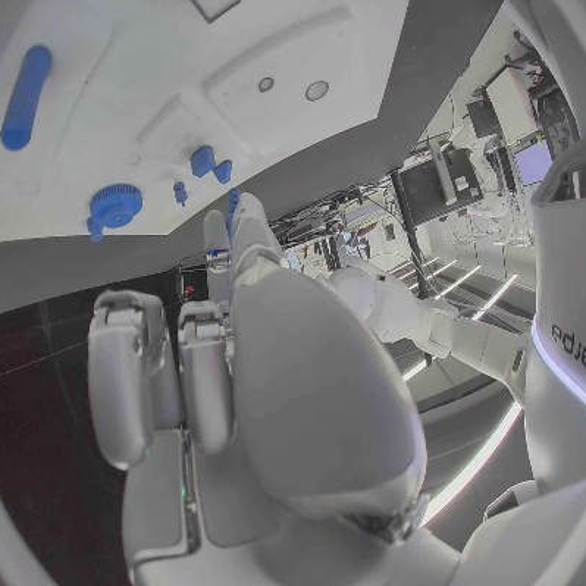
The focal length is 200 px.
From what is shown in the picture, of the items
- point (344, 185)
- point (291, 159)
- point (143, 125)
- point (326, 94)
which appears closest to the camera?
point (143, 125)

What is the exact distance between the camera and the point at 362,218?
2.791 ft

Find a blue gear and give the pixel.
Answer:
(115, 206)

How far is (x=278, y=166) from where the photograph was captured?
0.285 metres

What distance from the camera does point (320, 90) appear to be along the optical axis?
0.476 feet

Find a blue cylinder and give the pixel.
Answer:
(25, 97)

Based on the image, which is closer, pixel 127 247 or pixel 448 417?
pixel 127 247

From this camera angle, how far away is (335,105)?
6.82 inches

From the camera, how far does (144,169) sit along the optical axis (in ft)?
0.493

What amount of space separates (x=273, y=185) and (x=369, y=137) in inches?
7.47

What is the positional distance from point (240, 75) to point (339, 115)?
0.138 metres

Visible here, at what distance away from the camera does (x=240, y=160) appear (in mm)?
216

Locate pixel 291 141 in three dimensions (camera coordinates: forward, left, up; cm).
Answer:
(22.0, 0.2, 15.2)

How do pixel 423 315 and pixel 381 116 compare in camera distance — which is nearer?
pixel 381 116

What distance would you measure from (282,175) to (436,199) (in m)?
1.244

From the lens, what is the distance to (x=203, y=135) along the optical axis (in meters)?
0.148

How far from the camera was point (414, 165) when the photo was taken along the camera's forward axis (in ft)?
3.559

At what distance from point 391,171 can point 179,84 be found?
1.955 ft

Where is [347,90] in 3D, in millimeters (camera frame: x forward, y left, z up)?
(155, -56, 165)
